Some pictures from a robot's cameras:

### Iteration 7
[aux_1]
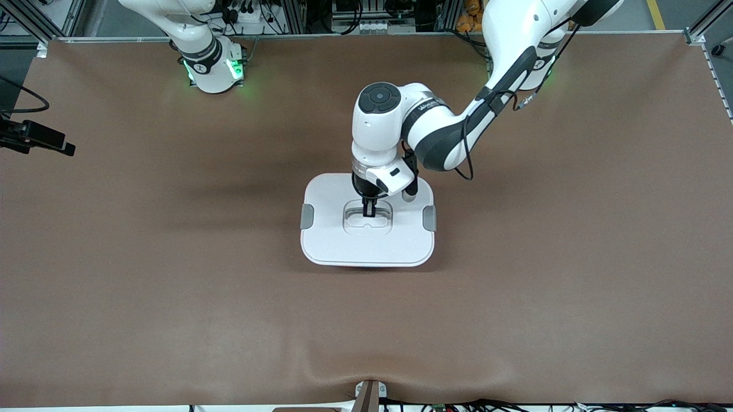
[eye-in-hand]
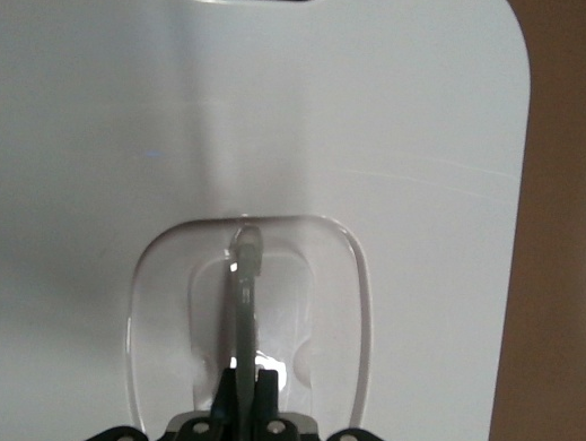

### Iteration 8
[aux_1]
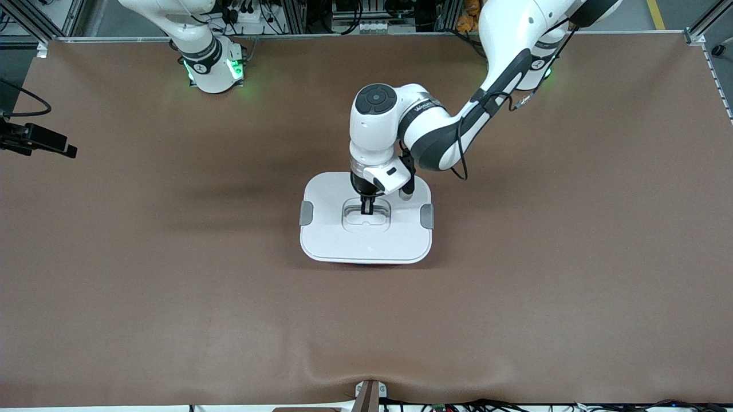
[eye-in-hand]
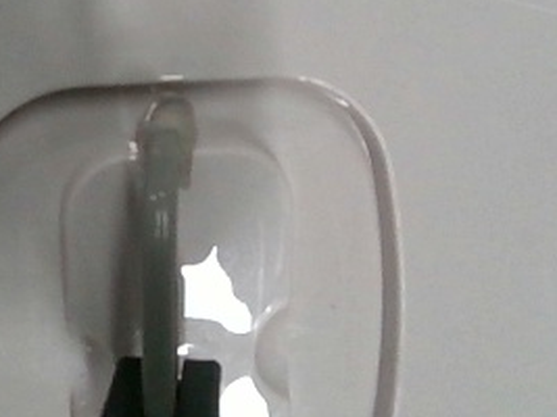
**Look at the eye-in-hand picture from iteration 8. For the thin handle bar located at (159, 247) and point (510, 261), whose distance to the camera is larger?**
Point (510, 261)

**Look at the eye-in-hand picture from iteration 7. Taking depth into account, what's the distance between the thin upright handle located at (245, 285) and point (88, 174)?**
2.6 in

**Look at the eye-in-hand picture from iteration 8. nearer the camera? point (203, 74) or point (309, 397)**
Point (203, 74)

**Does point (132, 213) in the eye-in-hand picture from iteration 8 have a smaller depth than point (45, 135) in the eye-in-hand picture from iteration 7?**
No

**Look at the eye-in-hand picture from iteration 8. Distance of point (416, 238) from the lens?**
7.6 in

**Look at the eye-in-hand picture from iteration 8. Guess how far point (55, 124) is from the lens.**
6.4 in

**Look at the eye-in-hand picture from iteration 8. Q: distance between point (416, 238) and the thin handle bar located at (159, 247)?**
2.4 in

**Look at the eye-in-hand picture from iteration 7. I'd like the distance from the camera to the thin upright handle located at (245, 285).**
6.3 in

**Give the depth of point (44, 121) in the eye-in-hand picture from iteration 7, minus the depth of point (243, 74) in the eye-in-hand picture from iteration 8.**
-0.9 in

